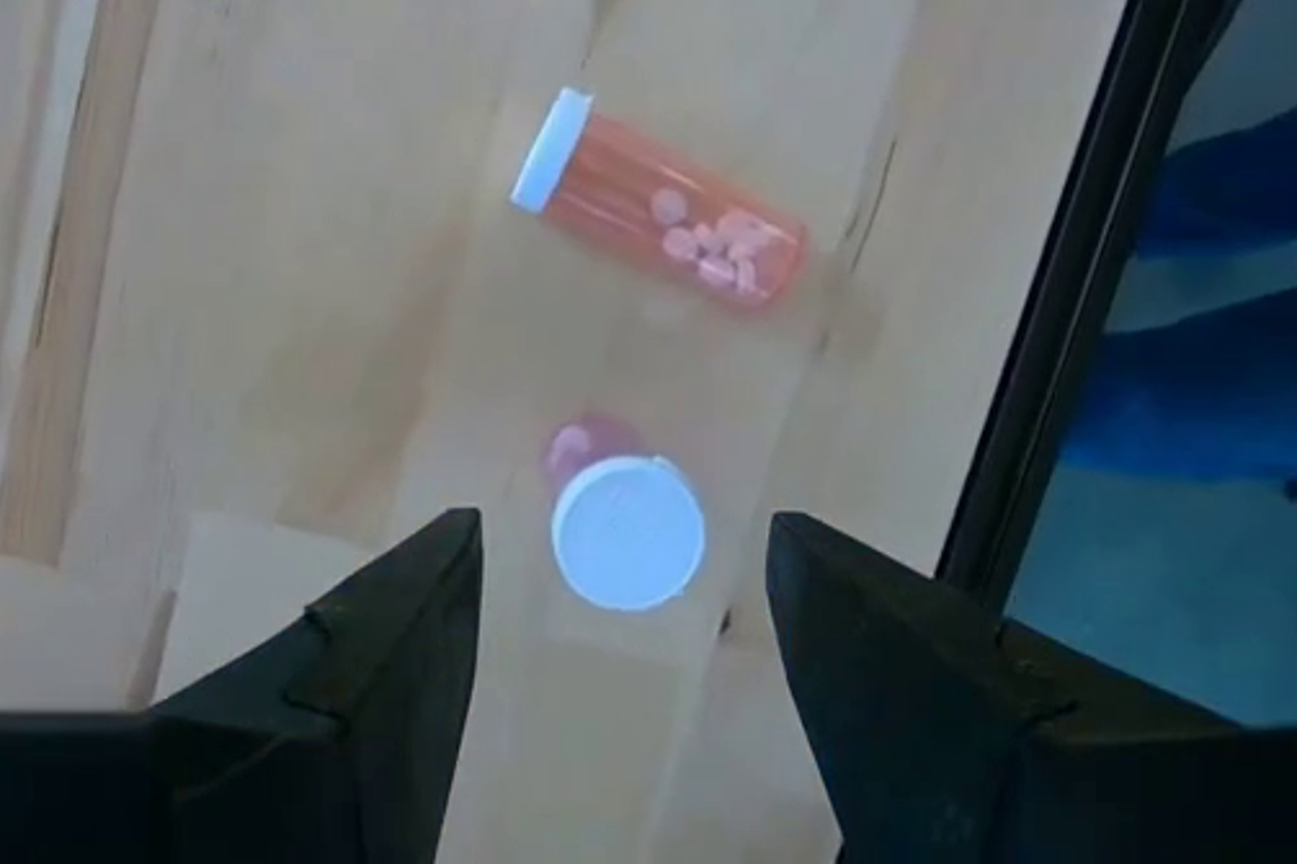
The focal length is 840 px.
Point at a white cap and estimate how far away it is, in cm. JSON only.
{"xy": [630, 537], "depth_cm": 15.6}
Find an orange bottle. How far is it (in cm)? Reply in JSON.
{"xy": [607, 184], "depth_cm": 20.2}
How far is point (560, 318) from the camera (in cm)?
20.8
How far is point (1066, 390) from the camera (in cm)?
22.3
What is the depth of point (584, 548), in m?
0.15
